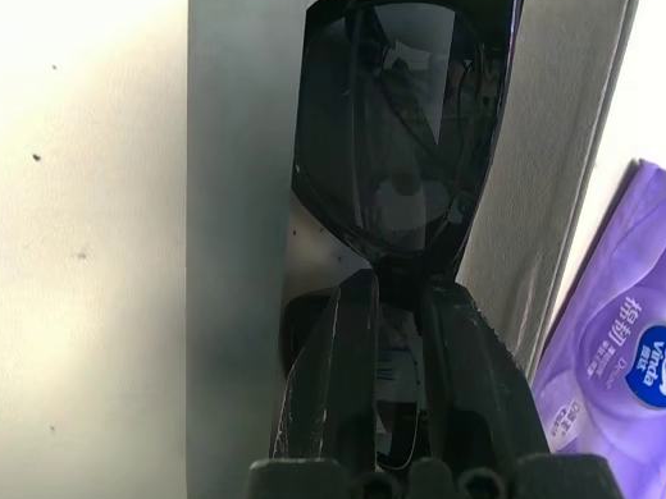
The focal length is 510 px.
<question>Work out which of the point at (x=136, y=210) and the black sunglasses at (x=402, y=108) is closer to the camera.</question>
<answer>black sunglasses at (x=402, y=108)</answer>
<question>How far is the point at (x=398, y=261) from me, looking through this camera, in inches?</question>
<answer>4.9</answer>
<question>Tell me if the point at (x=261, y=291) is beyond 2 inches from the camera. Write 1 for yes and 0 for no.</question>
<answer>1</answer>
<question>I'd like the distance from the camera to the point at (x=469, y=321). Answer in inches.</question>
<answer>3.9</answer>
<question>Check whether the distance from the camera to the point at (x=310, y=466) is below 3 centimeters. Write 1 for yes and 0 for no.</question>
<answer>0</answer>
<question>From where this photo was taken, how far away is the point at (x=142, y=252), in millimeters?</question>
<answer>138</answer>
